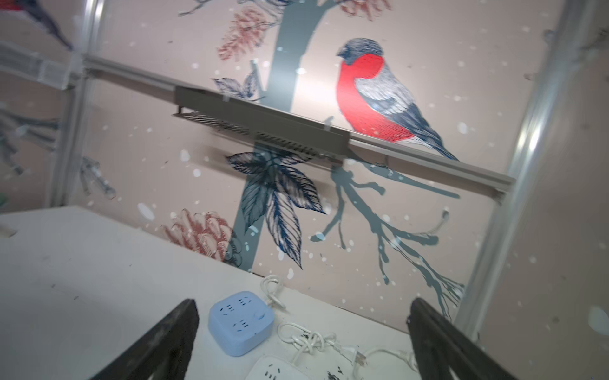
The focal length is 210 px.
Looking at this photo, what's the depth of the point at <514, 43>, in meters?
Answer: 0.517m.
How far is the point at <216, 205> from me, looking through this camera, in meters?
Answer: 0.640m.
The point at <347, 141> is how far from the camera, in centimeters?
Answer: 42.6cm.
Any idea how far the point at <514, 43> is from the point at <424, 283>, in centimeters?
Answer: 60.0cm.
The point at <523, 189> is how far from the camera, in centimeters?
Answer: 48.6cm.
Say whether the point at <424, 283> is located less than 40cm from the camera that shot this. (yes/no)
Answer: No.
